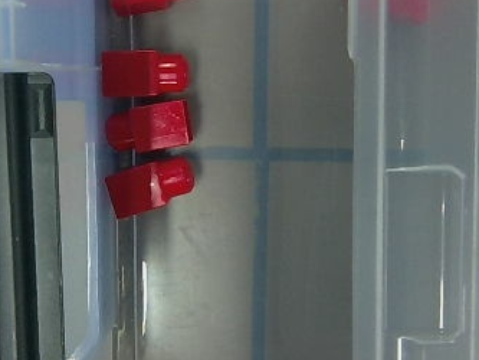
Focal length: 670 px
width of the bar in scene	1.2 in
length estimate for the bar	2.3 in
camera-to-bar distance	17.4 in
